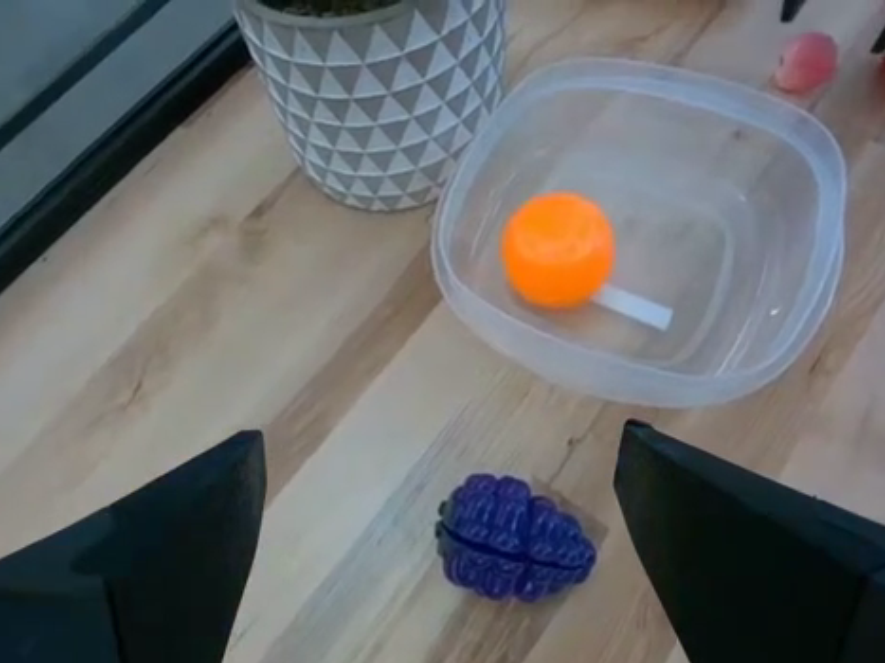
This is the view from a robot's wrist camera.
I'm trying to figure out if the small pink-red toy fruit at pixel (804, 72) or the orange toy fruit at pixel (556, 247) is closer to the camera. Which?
orange toy fruit
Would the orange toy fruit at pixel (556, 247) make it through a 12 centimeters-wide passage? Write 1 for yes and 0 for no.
1
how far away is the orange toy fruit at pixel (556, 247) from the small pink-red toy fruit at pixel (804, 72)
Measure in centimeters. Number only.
20.2
